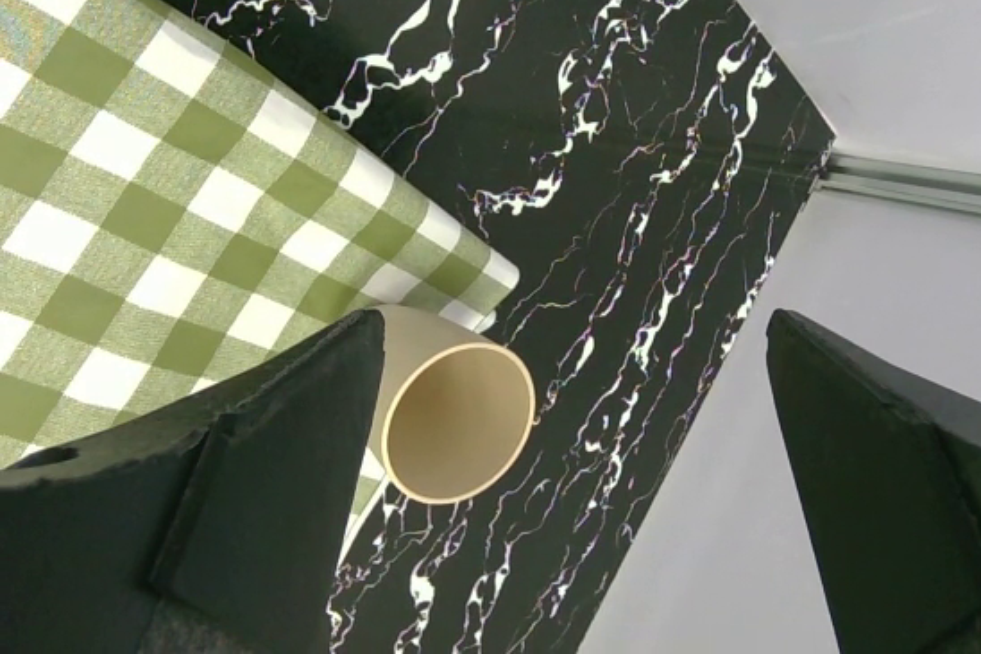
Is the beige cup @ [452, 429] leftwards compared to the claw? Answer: Yes
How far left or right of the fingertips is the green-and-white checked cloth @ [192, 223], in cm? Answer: 17.8 left
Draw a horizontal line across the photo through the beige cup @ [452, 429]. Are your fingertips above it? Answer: Yes
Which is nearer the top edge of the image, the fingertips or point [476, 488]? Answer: The fingertips
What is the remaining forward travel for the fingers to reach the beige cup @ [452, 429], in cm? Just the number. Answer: 7.5
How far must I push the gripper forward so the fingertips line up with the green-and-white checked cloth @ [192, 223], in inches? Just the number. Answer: 5.2
